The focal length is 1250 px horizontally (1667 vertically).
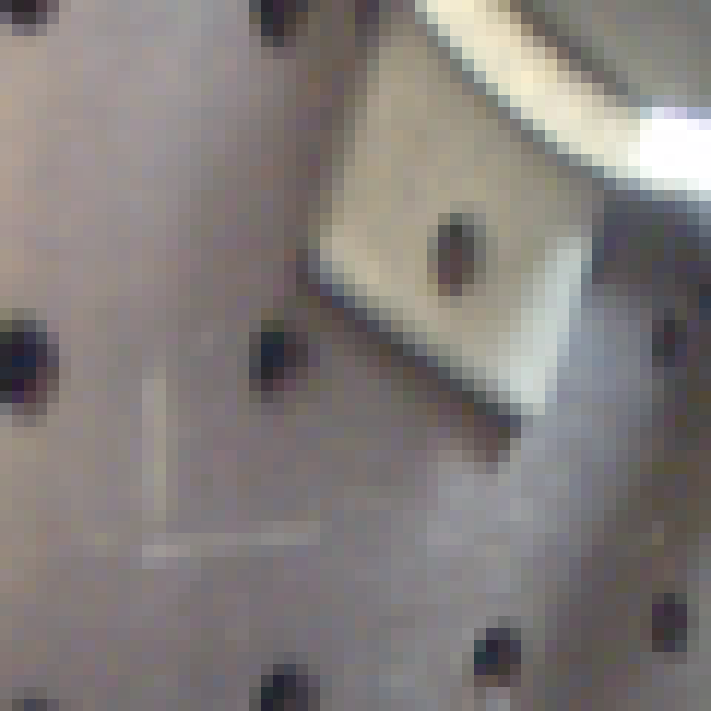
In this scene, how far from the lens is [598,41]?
0.12m

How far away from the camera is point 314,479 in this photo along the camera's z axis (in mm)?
114

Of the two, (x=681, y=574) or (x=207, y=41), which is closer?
(x=207, y=41)

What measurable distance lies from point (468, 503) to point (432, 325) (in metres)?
0.01

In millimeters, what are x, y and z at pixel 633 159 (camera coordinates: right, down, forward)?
(28, -15, 122)

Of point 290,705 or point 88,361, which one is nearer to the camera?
point 88,361

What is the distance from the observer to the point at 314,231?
0.11 metres

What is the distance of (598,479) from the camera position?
13.1 centimetres

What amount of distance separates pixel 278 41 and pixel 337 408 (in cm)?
3.2

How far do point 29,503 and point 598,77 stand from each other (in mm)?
63

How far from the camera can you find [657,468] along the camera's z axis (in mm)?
135

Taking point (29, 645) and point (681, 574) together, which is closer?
point (29, 645)

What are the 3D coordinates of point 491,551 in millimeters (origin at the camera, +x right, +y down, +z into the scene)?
(14, 15, 124)

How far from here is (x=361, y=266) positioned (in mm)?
112

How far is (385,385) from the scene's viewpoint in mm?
118

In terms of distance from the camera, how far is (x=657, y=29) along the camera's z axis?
0.11 metres

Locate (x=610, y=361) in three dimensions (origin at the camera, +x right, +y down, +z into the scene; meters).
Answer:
(0.027, 0.001, 0.131)

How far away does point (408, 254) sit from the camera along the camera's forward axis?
0.375ft

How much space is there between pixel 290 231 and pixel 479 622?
0.117ft
